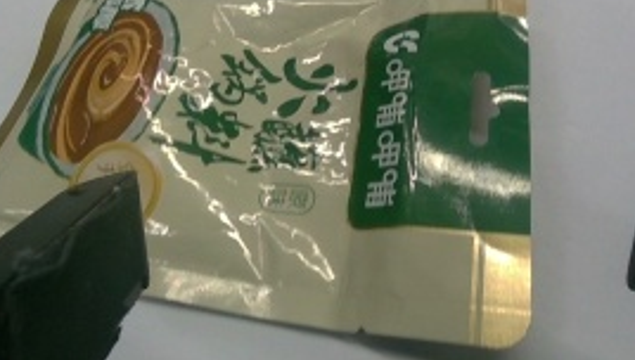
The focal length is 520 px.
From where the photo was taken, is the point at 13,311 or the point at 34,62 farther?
the point at 34,62

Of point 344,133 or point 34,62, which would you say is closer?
point 344,133

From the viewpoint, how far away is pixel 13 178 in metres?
0.170

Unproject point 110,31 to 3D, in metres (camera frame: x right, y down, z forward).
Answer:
(-0.072, -0.052, 0.182)

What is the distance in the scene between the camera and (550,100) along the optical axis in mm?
170

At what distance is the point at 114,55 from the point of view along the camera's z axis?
6.89 inches

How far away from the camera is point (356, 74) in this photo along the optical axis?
0.163m

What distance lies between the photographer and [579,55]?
0.582ft

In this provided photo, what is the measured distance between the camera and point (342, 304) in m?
0.138

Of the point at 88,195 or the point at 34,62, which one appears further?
the point at 34,62

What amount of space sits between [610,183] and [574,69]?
0.146 ft

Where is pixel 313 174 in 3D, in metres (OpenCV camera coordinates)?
(-0.001, -0.002, 0.154)

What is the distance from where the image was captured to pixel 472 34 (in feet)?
0.491

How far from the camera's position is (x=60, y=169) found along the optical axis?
16.5 centimetres

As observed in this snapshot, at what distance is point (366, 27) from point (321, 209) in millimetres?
67

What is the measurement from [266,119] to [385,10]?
56 mm

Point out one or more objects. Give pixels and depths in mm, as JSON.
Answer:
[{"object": "pouch", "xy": [292, 162], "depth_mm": 157}]

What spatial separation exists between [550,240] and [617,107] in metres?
0.055
